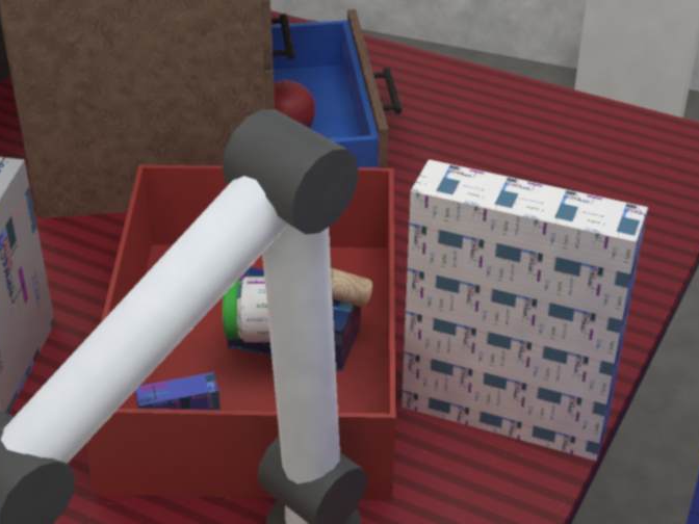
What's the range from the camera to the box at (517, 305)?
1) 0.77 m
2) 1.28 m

2

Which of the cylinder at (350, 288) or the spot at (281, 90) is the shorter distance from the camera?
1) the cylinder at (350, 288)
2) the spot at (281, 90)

1

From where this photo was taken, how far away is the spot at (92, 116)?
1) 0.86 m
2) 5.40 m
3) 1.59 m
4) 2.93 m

3

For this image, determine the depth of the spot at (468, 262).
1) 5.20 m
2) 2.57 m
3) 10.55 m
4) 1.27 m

4

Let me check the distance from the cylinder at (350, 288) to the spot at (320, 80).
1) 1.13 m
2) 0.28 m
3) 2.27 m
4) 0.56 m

4

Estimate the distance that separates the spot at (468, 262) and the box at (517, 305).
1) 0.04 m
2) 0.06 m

2

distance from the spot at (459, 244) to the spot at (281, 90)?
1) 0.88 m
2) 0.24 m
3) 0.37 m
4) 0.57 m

4

